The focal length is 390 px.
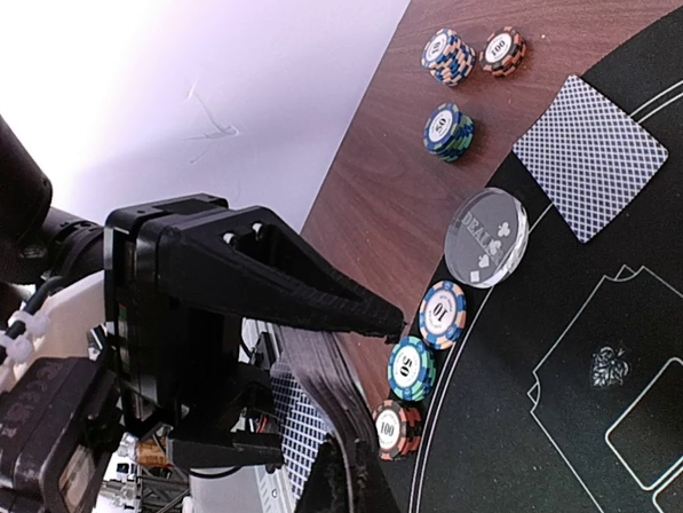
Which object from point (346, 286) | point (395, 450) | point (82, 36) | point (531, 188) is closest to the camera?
point (346, 286)

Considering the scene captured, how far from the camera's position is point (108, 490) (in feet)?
7.668

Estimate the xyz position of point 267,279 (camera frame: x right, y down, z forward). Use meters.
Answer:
(-0.022, 0.007, 0.115)

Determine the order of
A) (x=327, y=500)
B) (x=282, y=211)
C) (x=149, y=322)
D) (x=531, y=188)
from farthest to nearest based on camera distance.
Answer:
1. (x=282, y=211)
2. (x=531, y=188)
3. (x=149, y=322)
4. (x=327, y=500)

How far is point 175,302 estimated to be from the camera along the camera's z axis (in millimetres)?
126

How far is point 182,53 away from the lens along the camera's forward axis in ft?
1.454

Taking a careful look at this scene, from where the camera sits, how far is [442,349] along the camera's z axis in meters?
0.232

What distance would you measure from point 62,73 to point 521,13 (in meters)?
0.552

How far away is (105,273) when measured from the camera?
0.118 metres

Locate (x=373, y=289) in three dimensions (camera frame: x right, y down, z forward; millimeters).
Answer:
(27, 28, 331)

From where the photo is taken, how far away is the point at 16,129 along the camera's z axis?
1.337ft

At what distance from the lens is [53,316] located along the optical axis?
10.2 cm

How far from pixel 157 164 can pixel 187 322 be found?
452 millimetres

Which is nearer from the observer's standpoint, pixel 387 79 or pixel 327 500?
pixel 327 500

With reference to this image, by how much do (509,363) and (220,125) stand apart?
1.565ft

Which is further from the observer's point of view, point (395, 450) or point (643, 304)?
point (395, 450)

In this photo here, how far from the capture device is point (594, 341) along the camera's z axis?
0.145 m

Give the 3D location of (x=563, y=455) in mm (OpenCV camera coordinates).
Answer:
(100, 90, 140)

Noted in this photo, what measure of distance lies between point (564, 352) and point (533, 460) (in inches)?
2.14

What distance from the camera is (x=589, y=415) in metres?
0.136

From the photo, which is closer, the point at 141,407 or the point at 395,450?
the point at 141,407

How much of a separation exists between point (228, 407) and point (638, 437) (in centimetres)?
17.3

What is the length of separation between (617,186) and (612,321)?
6.4 cm
